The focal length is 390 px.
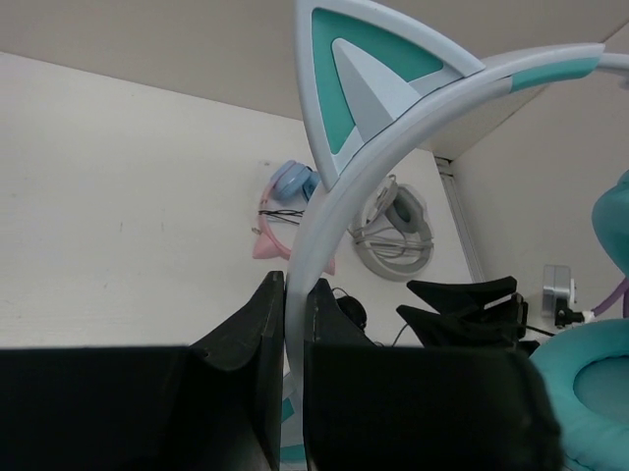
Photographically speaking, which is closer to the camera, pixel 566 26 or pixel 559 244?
pixel 566 26

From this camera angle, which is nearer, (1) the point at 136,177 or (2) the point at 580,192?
(1) the point at 136,177

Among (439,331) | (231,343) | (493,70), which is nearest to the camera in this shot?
(231,343)

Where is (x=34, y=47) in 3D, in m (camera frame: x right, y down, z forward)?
(-0.484, -0.332, 0.662)

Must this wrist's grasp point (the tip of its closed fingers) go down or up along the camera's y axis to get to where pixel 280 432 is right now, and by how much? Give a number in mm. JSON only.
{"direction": "down", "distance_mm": 32}

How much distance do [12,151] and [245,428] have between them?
28.68 inches

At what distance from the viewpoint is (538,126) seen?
36.92 inches

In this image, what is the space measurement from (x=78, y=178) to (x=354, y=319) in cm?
52.1

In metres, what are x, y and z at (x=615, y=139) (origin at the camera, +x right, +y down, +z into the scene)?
(0.617, -0.203, 0.781)

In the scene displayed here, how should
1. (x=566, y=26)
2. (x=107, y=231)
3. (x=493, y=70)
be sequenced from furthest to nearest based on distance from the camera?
(x=566, y=26) > (x=107, y=231) > (x=493, y=70)

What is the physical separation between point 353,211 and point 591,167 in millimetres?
926

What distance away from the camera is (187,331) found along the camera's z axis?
60.6 cm

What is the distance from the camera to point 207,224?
2.294 feet

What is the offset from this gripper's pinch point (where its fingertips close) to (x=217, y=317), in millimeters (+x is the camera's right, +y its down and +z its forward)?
(-153, 113, 487)

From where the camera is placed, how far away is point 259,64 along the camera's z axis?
2.476 ft

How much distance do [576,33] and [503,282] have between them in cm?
65.2

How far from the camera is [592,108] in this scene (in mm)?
827

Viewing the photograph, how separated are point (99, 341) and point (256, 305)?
0.540m

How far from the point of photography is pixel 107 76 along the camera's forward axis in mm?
732

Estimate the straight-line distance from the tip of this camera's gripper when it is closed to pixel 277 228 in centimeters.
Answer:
61.7

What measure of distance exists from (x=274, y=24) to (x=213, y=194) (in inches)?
12.81

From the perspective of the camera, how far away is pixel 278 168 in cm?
82.8

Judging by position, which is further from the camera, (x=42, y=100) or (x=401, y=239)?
(x=401, y=239)

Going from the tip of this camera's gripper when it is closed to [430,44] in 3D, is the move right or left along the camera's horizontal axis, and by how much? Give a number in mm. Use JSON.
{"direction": "right", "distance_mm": 37}

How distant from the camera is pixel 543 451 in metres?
0.030

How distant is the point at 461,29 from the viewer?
0.731 metres

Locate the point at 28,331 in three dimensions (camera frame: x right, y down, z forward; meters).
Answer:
(-0.385, 0.124, 0.513)
